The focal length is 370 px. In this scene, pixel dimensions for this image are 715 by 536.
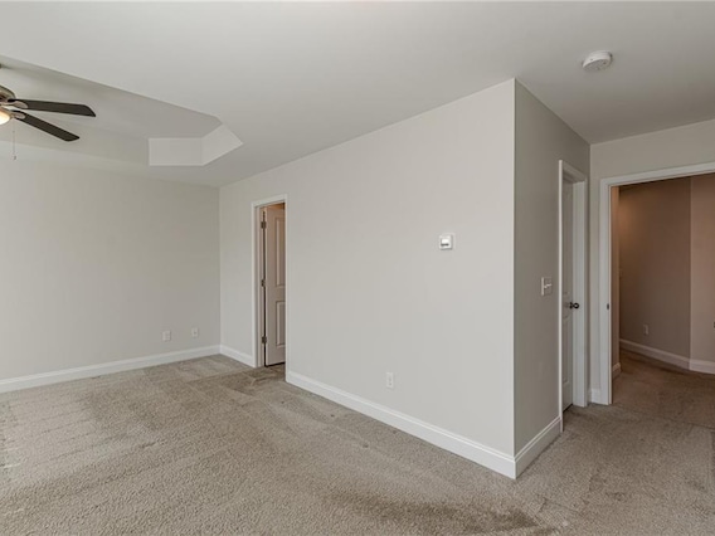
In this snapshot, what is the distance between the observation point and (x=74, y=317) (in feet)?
13.8

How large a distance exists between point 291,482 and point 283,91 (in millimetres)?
2422

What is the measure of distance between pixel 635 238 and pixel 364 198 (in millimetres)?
4428

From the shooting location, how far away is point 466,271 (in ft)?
8.11

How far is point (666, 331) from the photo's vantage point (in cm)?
478

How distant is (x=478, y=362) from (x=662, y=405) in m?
2.22

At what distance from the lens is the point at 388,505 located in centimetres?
201

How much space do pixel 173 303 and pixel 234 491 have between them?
336cm

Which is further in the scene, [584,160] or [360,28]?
[584,160]

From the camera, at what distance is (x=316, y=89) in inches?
93.1

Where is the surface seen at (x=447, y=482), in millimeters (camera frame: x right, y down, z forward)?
(538, 1276, 2202)

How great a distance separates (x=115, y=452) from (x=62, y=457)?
0.32 meters

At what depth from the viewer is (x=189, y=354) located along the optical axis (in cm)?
502

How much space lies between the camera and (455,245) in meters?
2.52

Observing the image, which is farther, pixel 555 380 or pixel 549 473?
pixel 555 380

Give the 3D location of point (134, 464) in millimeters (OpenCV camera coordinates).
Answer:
(-1451, 1280, 2429)

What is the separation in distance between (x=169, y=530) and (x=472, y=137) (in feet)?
9.15

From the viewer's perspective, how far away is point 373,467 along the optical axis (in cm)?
238

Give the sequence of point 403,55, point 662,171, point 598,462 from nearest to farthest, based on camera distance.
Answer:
point 403,55 → point 598,462 → point 662,171

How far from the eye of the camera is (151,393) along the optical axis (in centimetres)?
374

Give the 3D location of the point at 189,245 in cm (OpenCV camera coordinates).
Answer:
(-227, -30, 504)

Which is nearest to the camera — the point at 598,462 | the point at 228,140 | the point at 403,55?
the point at 403,55

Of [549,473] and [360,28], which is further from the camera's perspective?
[549,473]
